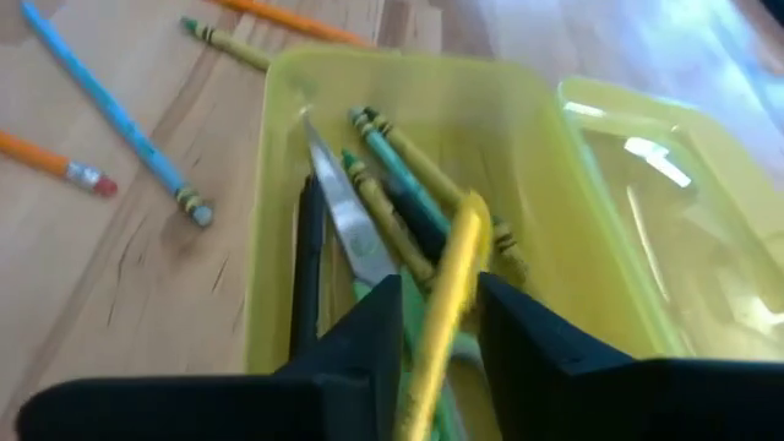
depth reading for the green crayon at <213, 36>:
24 cm
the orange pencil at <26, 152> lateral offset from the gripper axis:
17 cm to the left
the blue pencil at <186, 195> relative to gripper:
10 cm to the left / 1 cm up / 7 cm forward
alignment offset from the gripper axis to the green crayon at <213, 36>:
12 cm to the left / 8 cm up
